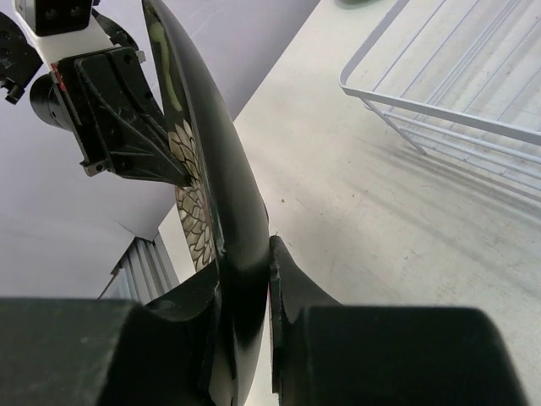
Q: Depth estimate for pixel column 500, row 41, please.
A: 12.6 inches.
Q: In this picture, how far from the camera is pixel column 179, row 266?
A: 21.7 inches.
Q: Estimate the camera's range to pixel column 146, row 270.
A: 24.7 inches.
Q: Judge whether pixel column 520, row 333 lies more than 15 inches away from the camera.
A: No.
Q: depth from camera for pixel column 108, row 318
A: 1.3 inches.
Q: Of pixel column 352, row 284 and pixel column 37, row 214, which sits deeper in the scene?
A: Pixel column 37, row 214.
